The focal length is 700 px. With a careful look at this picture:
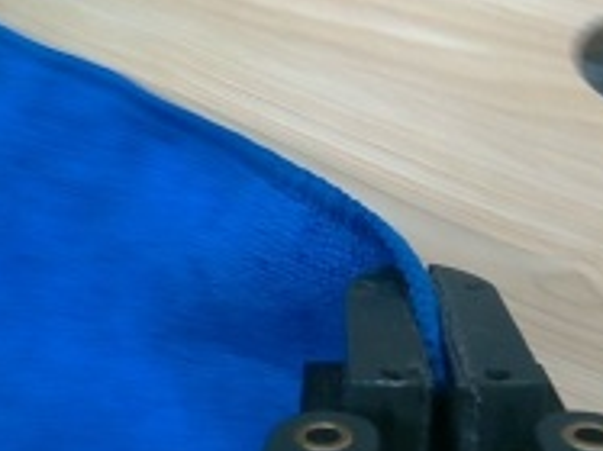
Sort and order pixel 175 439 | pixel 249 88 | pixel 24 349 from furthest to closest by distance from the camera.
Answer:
pixel 249 88, pixel 24 349, pixel 175 439

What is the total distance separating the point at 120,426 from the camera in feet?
0.59

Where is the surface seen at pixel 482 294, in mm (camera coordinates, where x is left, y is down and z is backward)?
(-26, 10, -97)

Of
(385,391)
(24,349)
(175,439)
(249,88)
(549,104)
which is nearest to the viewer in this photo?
(385,391)

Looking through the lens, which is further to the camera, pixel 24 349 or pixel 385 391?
pixel 24 349

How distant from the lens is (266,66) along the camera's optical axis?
26.0cm

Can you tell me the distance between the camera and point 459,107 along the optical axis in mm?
237

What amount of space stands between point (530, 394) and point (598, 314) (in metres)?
0.13

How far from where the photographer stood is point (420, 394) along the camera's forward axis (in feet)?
0.24

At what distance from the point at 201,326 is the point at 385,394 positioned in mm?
114

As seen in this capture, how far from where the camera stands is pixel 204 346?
18.1 cm

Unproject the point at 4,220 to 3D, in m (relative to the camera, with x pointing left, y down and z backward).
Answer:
(0.085, -0.001, -0.210)

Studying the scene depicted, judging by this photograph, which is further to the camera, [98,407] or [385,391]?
[98,407]

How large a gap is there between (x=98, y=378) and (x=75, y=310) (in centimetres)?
2.1

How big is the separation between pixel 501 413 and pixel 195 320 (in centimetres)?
12.1

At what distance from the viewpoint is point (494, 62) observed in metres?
0.25

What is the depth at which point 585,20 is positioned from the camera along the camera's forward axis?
0.25 metres

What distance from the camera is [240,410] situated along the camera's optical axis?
17.2cm

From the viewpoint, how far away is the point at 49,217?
0.20 meters

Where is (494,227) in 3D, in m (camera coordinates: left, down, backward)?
(-0.058, 0.001, -0.208)

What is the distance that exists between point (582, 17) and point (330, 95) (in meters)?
0.10

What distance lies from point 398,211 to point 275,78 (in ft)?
0.24

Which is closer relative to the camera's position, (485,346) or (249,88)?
(485,346)
